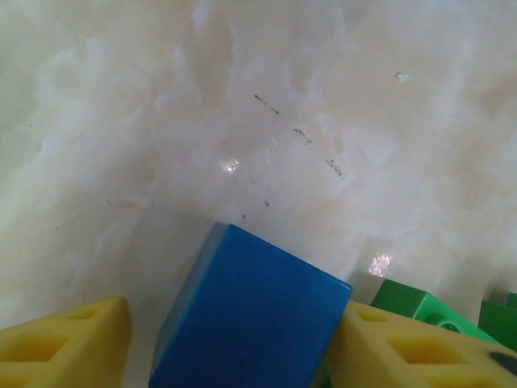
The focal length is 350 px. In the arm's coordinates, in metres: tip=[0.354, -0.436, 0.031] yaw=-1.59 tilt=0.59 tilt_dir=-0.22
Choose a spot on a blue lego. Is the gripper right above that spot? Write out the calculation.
Blue lego: at (253, 314)
Going straight down, the gripper lands at: (227, 316)
Error right in the picture ~ 0.003 m
Error up in the picture ~ 0.005 m
Picture right, in the arm's axes = (cos(yaw), sin(yaw)) = (cos(-1.59), sin(-1.59)) = (-0.019, -1.000)
Picture up, in the arm's axes = (-sin(yaw), cos(yaw)) = (1.000, -0.019)
Move = error right * picture right + error up * picture up = 0.003 * (-0.019, -1.000) + 0.005 * (1.000, -0.019) = (0.005, -0.003) m
Goal = tip + move = (0.354, -0.436) + (0.005, -0.003) = (0.359, -0.439) m
Length of the move = sqrt(0.005**2 + (-0.003)**2) = 0.006 m
Lined up (within 0.02 m)? 0.006 < 0.02, so yes
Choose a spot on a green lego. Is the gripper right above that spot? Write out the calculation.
Green lego: at (418, 310)
Going straight down, the gripper lands at: (227, 316)
Error right in the picture ~ 0.050 m
Error up in the picture ~ 0.002 m
Picture right, in the arm's axes = (cos(yaw), sin(yaw)) = (cos(-1.59), sin(-1.59)) = (-0.019, -1.000)
Picture up, in the arm's axes = (-sin(yaw), cos(yaw)) = (1.000, -0.019)
Move = error right * picture right + error up * picture up = 0.050 * (-0.019, -1.000) + 0.002 * (1.000, -0.019) = (0.001, -0.050) m
Goal = tip + move = (0.354, -0.436) + (0.001, -0.050) = (0.355, -0.486) m
Length of the move = sqrt(0.001**2 + (-0.050)**2) = 0.050 m
Lined up (within 0.02 m)? 0.050 >= 0.02, so no
